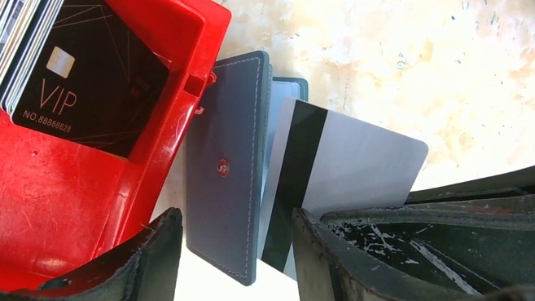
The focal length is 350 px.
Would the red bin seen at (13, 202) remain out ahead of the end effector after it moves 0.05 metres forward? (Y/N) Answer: N.
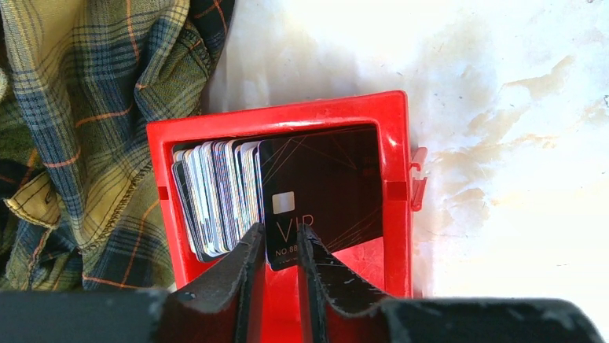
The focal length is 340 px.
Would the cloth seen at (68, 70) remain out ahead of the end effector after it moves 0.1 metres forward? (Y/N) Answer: N.
